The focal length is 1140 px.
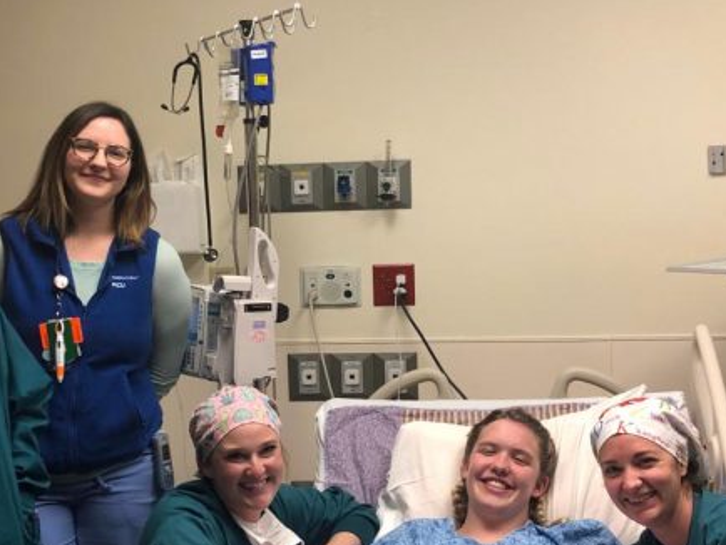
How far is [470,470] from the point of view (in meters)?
2.26

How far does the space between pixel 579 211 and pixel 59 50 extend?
1.67m

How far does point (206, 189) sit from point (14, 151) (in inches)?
25.0

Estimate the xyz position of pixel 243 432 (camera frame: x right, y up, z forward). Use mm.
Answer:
(-219, -292, 2075)

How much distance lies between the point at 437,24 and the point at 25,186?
4.52 ft

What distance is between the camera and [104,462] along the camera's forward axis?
231 centimetres

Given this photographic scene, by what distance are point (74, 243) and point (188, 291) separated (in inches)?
10.9

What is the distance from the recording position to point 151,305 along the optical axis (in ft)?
7.93

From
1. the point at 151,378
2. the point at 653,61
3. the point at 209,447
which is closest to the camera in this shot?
the point at 209,447

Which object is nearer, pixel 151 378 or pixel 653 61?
pixel 151 378

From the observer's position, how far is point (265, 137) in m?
3.49

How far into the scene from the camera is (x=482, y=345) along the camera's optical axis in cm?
345

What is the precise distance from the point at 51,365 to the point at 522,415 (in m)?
0.96

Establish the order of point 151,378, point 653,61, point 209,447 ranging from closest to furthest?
point 209,447, point 151,378, point 653,61

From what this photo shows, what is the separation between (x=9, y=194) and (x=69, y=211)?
135cm

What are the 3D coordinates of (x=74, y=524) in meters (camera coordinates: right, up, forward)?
(-0.60, -0.52, 2.34)

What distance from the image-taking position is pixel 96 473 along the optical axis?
2.32 metres

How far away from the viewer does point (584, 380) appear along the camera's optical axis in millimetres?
3075

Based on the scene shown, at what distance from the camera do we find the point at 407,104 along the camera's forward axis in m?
3.45

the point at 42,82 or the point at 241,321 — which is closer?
the point at 241,321

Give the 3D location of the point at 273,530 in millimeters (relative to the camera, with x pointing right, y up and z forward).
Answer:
(-170, -490, 2151)

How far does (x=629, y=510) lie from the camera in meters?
1.99

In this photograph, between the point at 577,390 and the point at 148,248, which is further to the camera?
the point at 577,390
